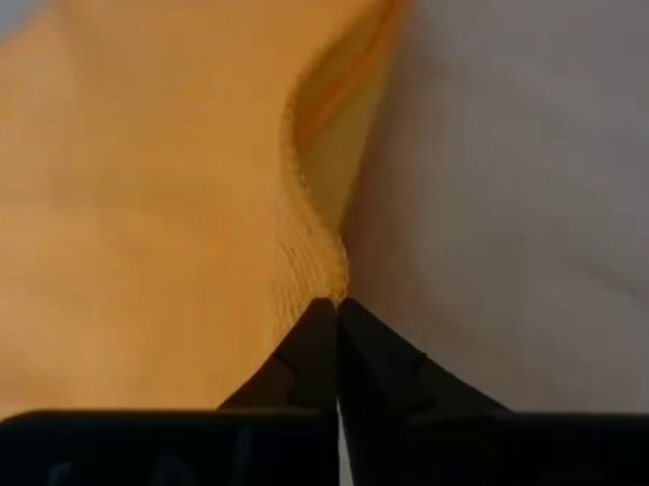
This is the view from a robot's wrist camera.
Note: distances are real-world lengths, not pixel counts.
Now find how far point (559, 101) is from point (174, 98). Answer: Straight line: 5.7 inches.
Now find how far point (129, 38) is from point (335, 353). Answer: Straight line: 7.4 inches.
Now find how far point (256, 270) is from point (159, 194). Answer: Straight line: 2.3 inches.
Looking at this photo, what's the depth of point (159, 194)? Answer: Point (159, 194) sits about 7.7 inches away.
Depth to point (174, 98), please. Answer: I'd say 7.5 inches.
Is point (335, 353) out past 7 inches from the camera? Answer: no
